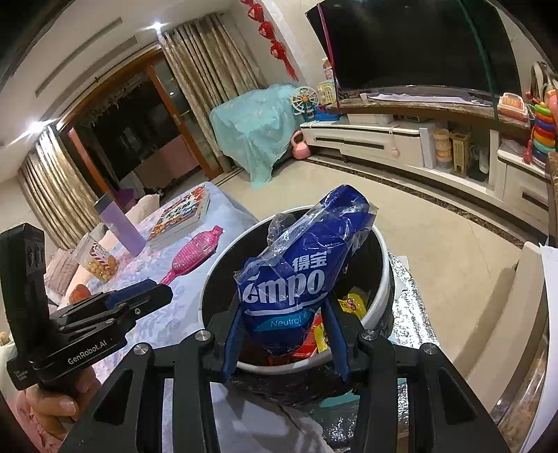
- closer to viewer the snack jar at (x=99, y=258) vs the pink pack at (x=195, y=254): the pink pack
- the snack jar at (x=99, y=258) → the pink pack at (x=195, y=254) length: 0.557 metres
- point-to-point distance the crumpled blue Tempo tissue wrapper at (x=300, y=275)–the spot at (x=258, y=228): 0.190 metres
- dist the spot at (x=219, y=272) to the purple bottle at (x=120, y=227): 0.416 metres
- the spot at (x=219, y=272) camera depth: 0.258 metres
- depth margin the spot at (x=198, y=152) over the purple bottle at (x=120, y=227): 2.069 metres
- farther from lens, the spot at (x=301, y=107) or the crumpled blue Tempo tissue wrapper at (x=300, y=275): the spot at (x=301, y=107)
